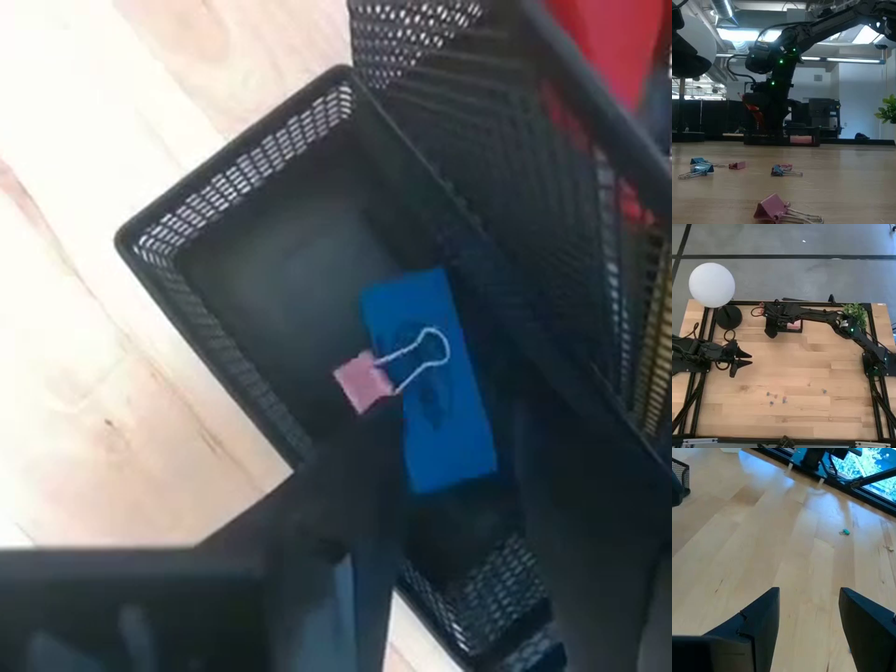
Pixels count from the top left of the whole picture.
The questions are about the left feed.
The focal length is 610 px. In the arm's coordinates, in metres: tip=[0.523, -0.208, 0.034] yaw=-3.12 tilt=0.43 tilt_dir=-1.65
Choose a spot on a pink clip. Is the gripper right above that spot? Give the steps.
Pink clip: pixel (362, 381)
Where the gripper would land: (444, 428)
Gap right in the picture ≈ -0.019 m
Gap up in the picture ≈ 0.010 m
Picture right, in the arm's axes = (cos(yaw), sin(yaw)) = (cos(-3.12), sin(-3.12)) = (-1.000, -0.022)
Picture up, in the arm's axes = (-sin(yaw), cos(yaw)) = (0.022, -1.000)
Move = gap right × picture right + gap up × picture up = -0.019 × (-1.000, -0.022) + 0.010 × (0.022, -1.000) = (0.019, -0.010) m
Target = tip + move = (0.523, -0.208) + (0.019, -0.010) = (0.542, -0.218) m
Length of the move = √(0.019² + (-0.010)²) = 0.021 m
Lined up (within 0.02 m)? 0.021 ≥ 0.02, so no
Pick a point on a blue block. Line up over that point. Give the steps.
Blue block: pixel (434, 381)
Where the gripper would land: (444, 428)
Gap right in the picture ≈ -0.003 m
Gap up in the picture ≈ 0.010 m
Picture right, in the arm's axes = (cos(yaw), sin(yaw)) = (cos(-3.12), sin(-3.12)) = (-1.000, -0.022)
Picture up, in the arm's axes = (-sin(yaw), cos(yaw)) = (0.022, -1.000)
Move = gap right × picture right + gap up × picture up = -0.003 × (-1.000, -0.022) + 0.010 × (0.022, -1.000) = (0.003, -0.010) m
Target = tip + move = (0.523, -0.208) + (0.003, -0.010) = (0.526, -0.218) m
Length of the move = √(0.003² + (-0.010)²) = 0.010 m
Lined up before the move (within 0.02 m)? 0.010 < 0.02, so yes
